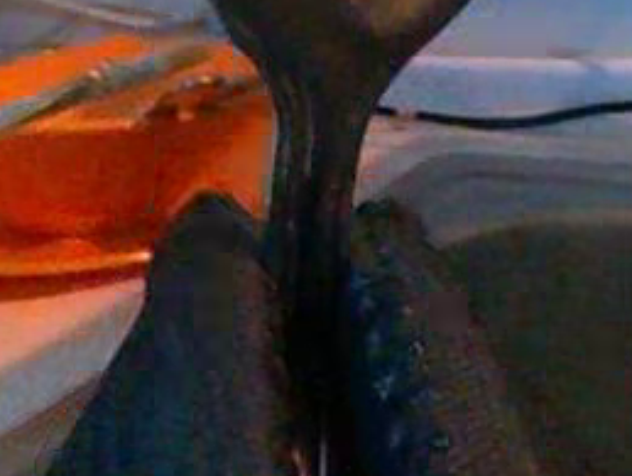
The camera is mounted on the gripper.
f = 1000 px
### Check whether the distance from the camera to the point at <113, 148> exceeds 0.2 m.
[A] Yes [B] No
[A] Yes

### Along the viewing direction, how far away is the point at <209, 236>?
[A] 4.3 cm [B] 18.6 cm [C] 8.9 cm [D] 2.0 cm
[C] 8.9 cm

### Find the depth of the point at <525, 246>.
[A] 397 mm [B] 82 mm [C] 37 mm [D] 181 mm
[A] 397 mm

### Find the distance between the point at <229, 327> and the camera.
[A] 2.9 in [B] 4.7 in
[A] 2.9 in

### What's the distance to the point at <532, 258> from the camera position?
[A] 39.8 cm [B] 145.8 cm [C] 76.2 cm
[A] 39.8 cm

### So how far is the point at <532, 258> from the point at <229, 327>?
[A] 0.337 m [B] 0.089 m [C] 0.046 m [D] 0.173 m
[A] 0.337 m

